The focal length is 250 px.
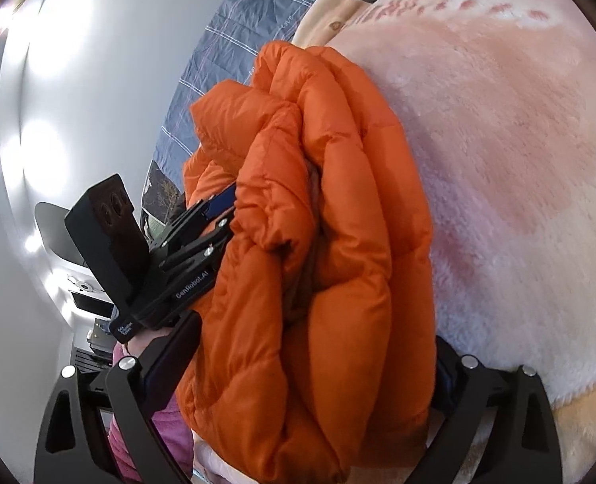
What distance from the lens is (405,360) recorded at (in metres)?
0.07

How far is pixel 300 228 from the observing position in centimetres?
8.3

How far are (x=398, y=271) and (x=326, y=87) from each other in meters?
0.09

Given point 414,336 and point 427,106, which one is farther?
point 427,106

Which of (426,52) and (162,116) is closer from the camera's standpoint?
(426,52)

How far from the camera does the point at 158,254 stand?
182mm

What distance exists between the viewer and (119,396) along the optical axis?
0.05 m

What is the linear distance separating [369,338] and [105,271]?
15.7 cm

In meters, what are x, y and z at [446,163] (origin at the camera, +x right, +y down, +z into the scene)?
(0.064, -0.034, 0.088)

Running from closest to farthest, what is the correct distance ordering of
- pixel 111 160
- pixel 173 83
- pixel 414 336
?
pixel 414 336, pixel 173 83, pixel 111 160

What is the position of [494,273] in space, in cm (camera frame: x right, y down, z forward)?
(7.0, 1.1, 6.6)

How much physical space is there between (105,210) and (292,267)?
145 millimetres

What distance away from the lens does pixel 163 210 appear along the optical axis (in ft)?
4.80

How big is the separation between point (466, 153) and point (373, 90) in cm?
6.1

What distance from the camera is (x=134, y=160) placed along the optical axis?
131.6 centimetres

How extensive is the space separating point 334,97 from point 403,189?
2.12 inches

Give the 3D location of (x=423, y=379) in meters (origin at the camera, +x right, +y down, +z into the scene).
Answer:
(0.041, 0.046, 0.064)

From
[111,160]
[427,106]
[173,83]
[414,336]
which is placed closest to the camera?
[414,336]

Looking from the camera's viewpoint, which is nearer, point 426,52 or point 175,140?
point 426,52

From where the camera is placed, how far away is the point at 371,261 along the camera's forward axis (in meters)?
0.07

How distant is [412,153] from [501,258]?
6.7 centimetres

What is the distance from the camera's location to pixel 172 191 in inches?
53.18

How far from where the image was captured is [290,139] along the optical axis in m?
0.10
